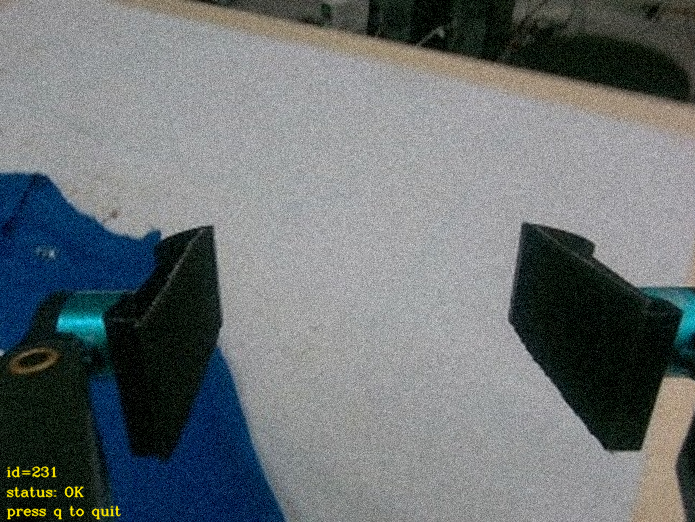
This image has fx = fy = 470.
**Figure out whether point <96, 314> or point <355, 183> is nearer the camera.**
point <96, 314>

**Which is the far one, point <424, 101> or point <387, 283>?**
point <424, 101>

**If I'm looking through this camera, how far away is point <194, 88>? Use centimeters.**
41.1

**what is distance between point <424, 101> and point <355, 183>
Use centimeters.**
11.7

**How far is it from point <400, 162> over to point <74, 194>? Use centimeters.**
22.6

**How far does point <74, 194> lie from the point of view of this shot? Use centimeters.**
31.3

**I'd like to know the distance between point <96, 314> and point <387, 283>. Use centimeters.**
19.0

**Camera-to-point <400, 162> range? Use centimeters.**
32.9

